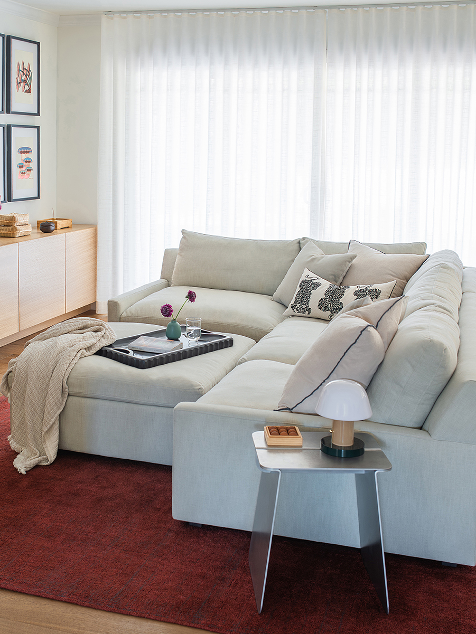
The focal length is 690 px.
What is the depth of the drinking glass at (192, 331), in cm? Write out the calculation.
Opposite edges: (191, 317), (191, 345)
Physical size ≈ 14.0 cm
Size in the image = 345 - 317 = 28 px
Distance = focal length · physical size / size in the image = 690 · 14.0 / 28 = 345.0 cm
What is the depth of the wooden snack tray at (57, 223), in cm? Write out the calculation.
Opposite edges: (36, 222), (72, 224)
Physical size ≈ 30.0 cm
Size in the image = √((72 - 36)² + (224 - 222)²) = 36 px
Distance = focal length · physical size / size in the image = 690 · 30.0 / 36 = 575.0 cm
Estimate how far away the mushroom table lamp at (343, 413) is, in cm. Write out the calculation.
Opposite edges: (343, 379), (343, 458)
Physical size ≈ 23.0 cm
Size in the image = 458 - 379 = 79 px
Distance = focal length · physical size / size in the image = 690 · 23.0 / 79 = 200.9 cm
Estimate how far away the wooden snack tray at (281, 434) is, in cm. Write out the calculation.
Opposite edges: (264, 435), (301, 436)
Physical size ≈ 11.6 cm
Size in the image = √((301 - 264)² + (436 - 435)²) = 37 px
Distance = focal length · physical size / size in the image = 690 · 11.6 / 37 = 216.3 cm
